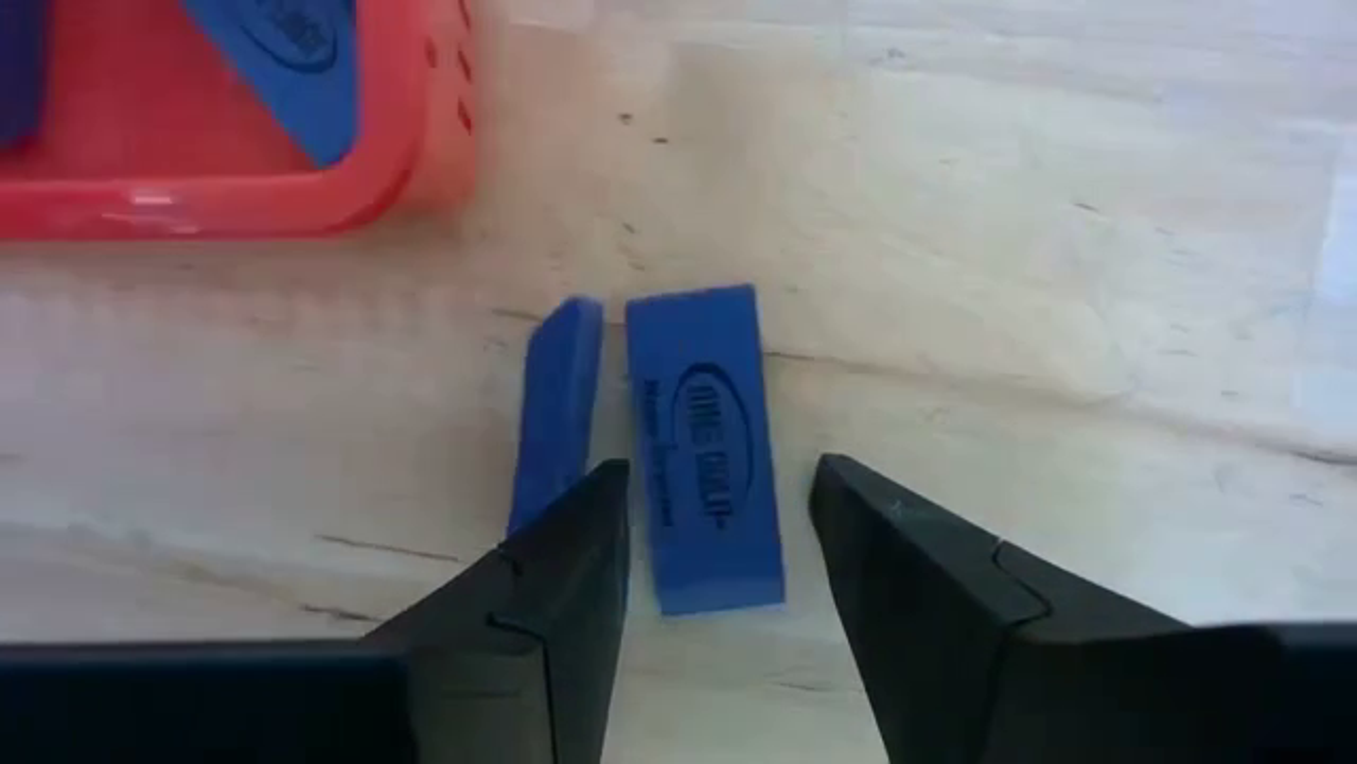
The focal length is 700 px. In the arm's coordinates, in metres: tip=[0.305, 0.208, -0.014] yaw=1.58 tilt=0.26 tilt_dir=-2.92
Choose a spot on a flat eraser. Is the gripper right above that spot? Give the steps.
Flat eraser: pixel (705, 444)
Where the gripper would land: (741, 497)
Error right in the picture ≈ -0.006 m
Error up in the picture ≈ 0.009 m
Picture right, in the arm's axes = (cos(yaw), sin(yaw)) = (cos(1.58), sin(1.58)) = (-0.009, 1.000)
Picture up, in the arm's axes = (-sin(yaw), cos(yaw)) = (-1.000, -0.009)
Move = error right · picture right + error up · picture up = -0.006 · (-0.009, 1.000) + 0.009 · (-1.000, -0.009) = (-0.009, -0.006) m
New position = tip + move = (0.305, 0.208) + (-0.009, -0.006) = (0.296, 0.202) m
Length of the move = √((-0.009)² + (-0.006)²) = 0.011 m
Lined up (within 0.02 m)? 0.011 < 0.02, so yes
